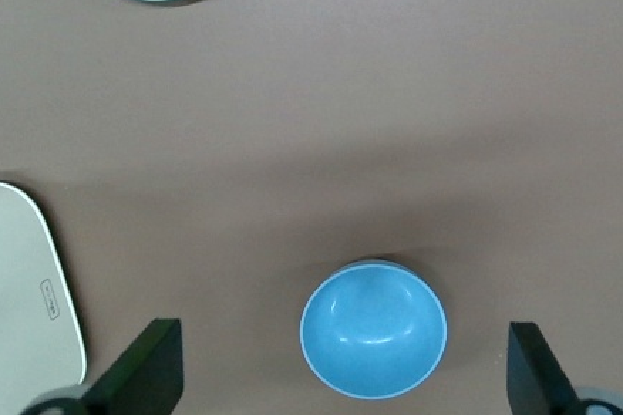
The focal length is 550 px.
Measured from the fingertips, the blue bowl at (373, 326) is 15.9 in away.
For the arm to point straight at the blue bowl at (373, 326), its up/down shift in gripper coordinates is 6.6 in down.
